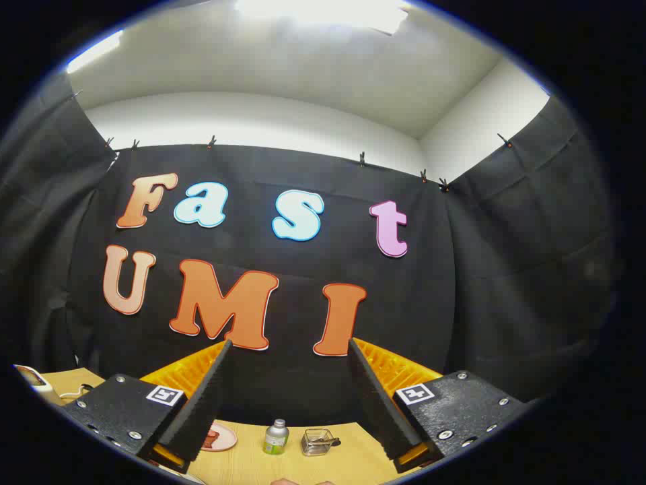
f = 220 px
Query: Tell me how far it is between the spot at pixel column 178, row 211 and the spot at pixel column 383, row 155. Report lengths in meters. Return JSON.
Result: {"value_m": 1.826}
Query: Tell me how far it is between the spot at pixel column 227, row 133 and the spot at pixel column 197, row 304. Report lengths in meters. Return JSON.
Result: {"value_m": 1.510}
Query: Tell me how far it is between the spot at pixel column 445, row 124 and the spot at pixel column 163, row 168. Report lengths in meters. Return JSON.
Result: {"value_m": 2.523}
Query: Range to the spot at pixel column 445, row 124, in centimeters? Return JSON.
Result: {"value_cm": 173.7}
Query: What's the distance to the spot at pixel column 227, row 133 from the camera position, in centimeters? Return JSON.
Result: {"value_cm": 143.2}
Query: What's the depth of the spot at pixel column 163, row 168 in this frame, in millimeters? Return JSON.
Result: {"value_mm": 946}
